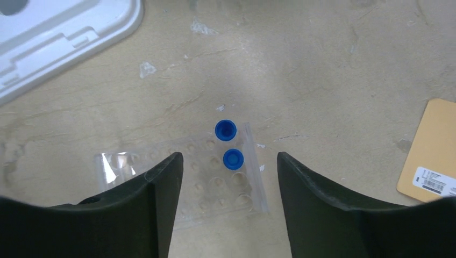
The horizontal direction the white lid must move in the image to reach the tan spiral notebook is right.
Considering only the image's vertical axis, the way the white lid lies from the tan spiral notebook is up.
